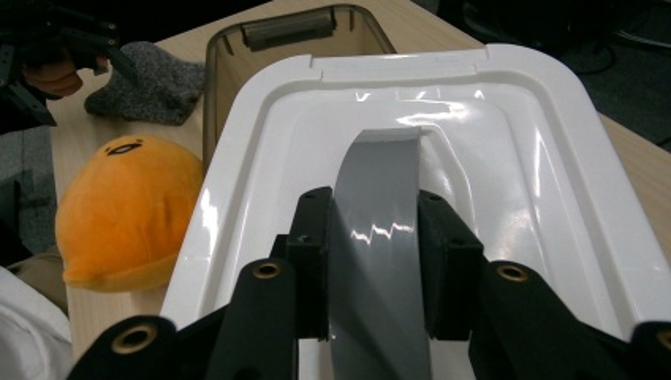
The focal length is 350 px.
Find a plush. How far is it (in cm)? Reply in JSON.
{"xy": [127, 205], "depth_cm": 25.8}
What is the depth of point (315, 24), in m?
0.360
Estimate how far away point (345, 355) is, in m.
0.075
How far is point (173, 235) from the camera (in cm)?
26.6
